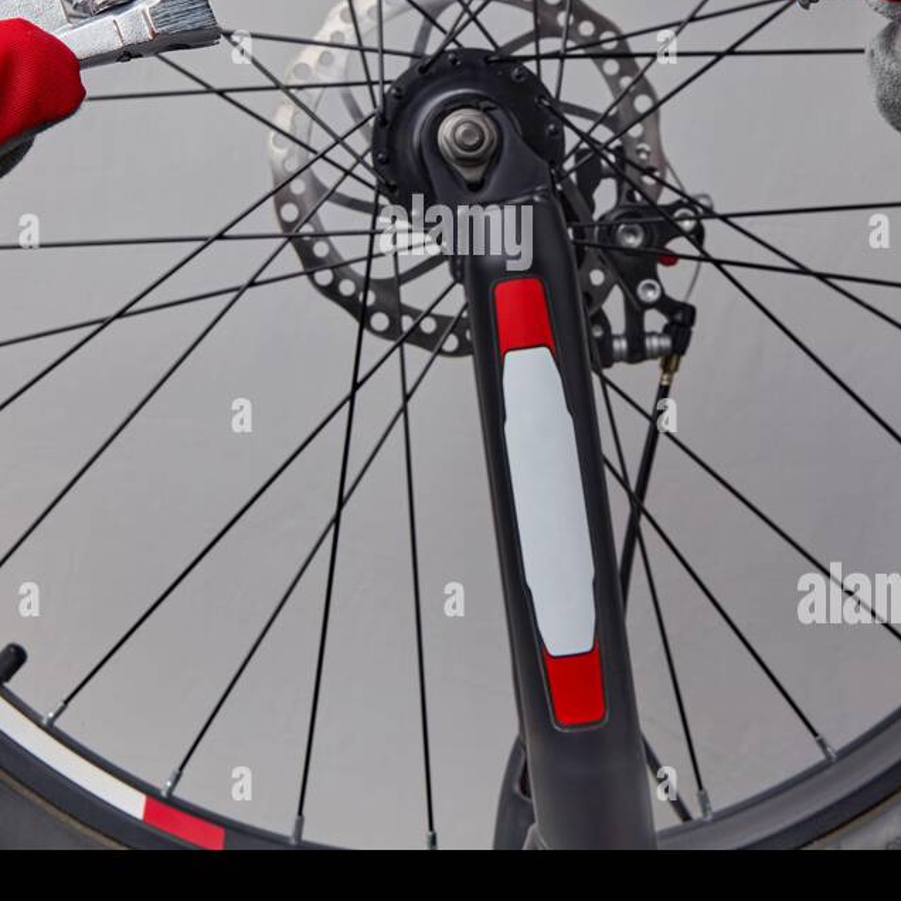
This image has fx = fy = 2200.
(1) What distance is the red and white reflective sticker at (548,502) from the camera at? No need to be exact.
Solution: The depth is 72 cm.
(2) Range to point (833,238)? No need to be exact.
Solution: Roughly 102 cm.
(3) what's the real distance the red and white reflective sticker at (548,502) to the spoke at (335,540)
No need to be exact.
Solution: 14 cm
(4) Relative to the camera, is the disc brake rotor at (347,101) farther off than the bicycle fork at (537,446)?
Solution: Yes
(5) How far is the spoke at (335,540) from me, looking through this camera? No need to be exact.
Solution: The spoke at (335,540) sits about 83 cm away.
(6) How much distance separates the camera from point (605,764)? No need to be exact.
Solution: Roughly 72 cm from the viewpoint.
